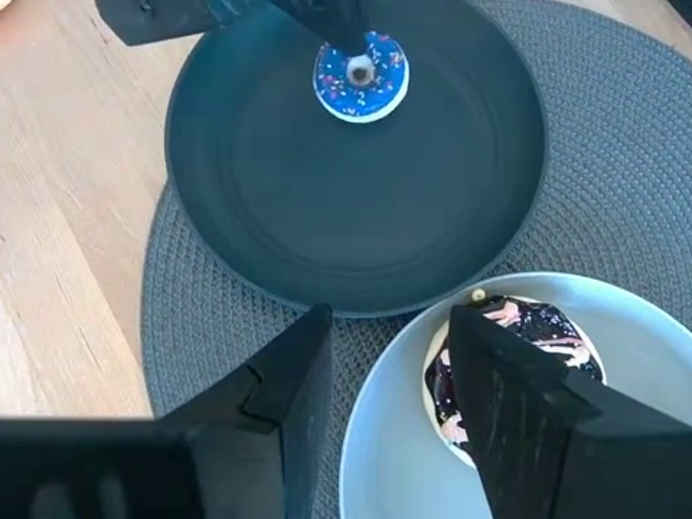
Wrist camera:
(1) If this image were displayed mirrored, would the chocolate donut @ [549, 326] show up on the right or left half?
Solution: left
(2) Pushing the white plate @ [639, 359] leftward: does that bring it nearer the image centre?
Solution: yes
